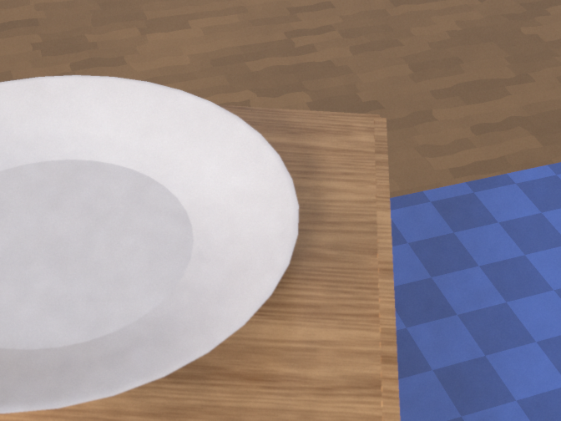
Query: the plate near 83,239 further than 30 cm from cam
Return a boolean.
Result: true
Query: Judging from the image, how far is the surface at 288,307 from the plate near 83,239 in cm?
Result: 10.1 cm
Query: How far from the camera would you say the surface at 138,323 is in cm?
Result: 37.8 cm
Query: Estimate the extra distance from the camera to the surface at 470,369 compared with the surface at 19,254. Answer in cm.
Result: 32.3 cm
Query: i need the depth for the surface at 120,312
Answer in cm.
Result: 38.3 cm
